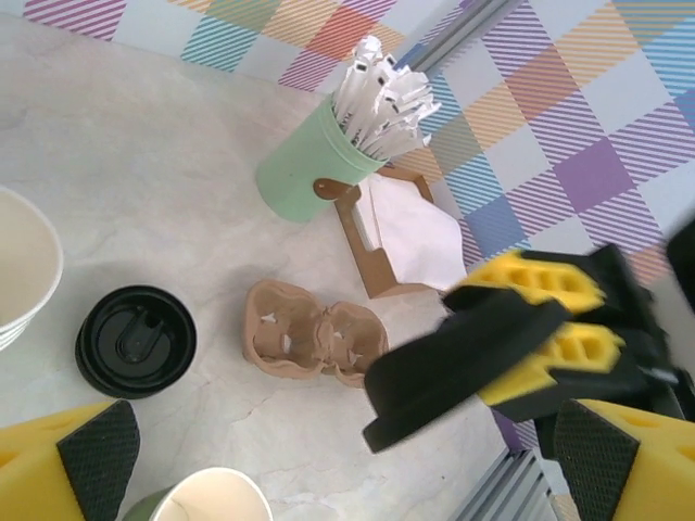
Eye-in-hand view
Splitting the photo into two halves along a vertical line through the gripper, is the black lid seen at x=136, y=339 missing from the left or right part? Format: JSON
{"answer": "right"}
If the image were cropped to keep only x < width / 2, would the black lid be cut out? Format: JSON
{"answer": "no"}
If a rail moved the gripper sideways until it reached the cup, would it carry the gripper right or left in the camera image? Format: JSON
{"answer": "left"}
